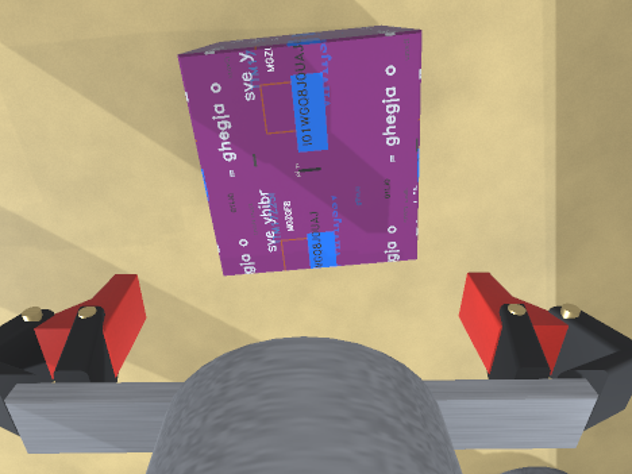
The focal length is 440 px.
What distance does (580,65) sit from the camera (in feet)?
0.684

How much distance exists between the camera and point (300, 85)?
0.136 meters

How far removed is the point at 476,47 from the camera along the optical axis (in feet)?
0.669

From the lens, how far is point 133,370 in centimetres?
28.3

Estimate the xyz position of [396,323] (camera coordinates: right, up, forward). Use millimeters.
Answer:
(49, -53, 272)

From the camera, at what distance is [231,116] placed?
0.456ft

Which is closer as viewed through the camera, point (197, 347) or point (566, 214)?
point (566, 214)

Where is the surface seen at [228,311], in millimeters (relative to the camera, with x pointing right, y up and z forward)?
(-52, -45, 264)

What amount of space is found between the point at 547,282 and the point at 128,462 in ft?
1.023

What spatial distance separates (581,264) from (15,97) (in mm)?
308

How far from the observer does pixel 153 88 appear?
207 mm

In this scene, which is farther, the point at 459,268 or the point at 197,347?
the point at 197,347

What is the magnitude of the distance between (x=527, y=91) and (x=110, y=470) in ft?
1.208

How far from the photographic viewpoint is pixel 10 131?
21.4 cm

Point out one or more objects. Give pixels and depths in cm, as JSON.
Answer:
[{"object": "box", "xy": [309, 146], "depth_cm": 14.4}]

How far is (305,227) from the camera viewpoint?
15.7cm

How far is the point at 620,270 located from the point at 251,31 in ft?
0.788
